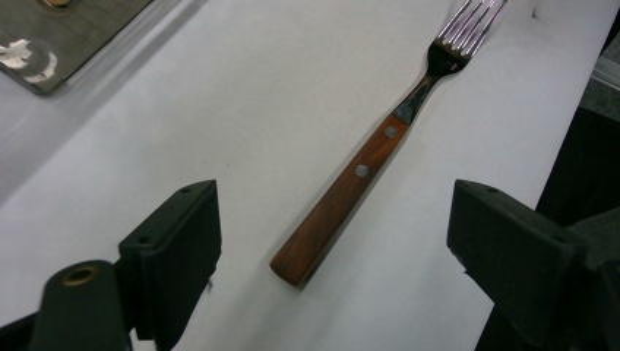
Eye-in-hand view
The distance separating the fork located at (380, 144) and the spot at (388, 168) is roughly 0.015 m.
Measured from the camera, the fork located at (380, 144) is 0.160 m away.
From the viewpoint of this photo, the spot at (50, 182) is 0.156 m away.
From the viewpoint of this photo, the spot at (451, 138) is 0.173 m away.
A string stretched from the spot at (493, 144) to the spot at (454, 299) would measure 0.086 m.
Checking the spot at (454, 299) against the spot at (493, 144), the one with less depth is the spot at (454, 299).
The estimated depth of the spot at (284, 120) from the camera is 0.172 m.
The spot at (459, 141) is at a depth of 0.173 m.
